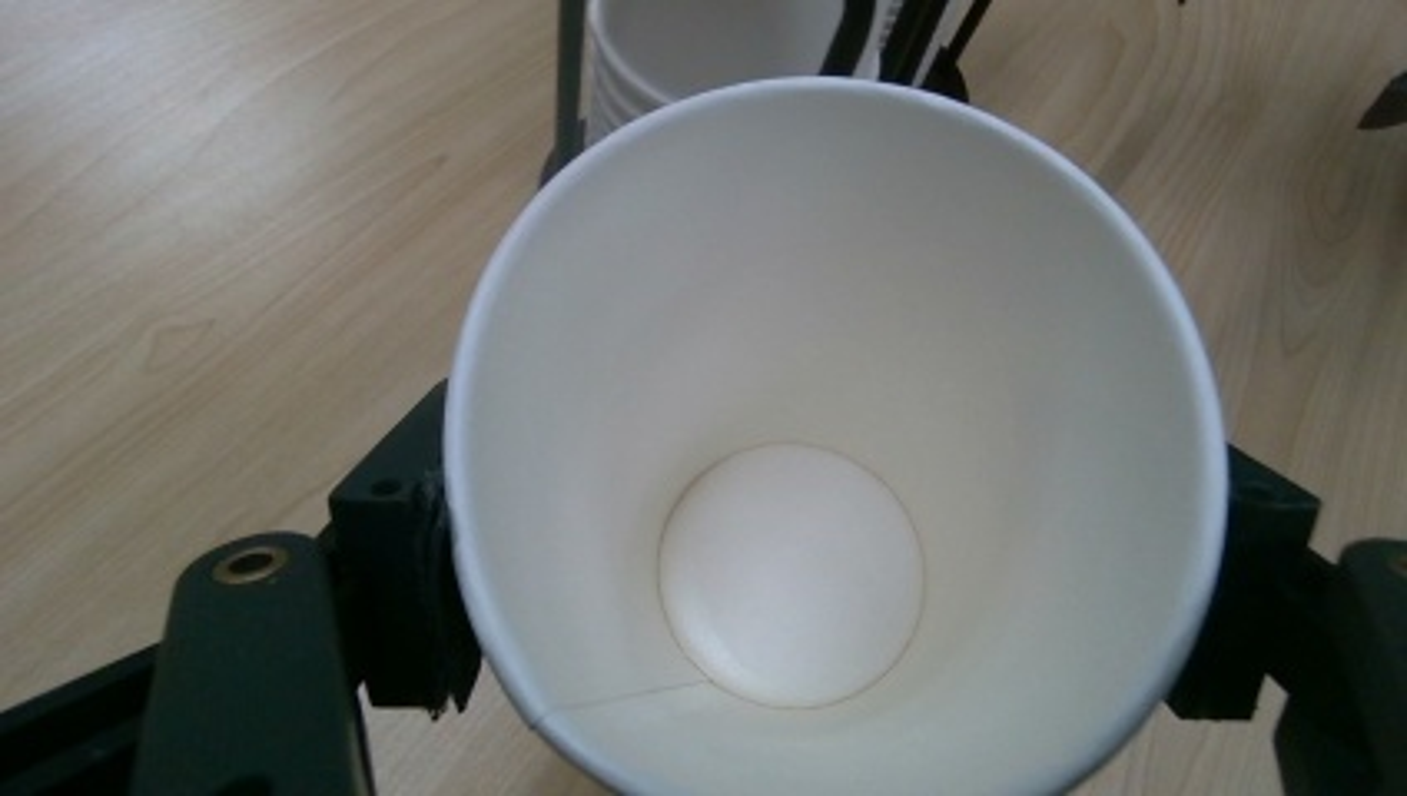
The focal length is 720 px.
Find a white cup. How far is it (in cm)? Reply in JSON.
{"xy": [837, 442], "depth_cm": 13.4}
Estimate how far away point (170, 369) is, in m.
0.20
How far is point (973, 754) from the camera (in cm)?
6.8
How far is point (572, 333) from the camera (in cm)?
8.5
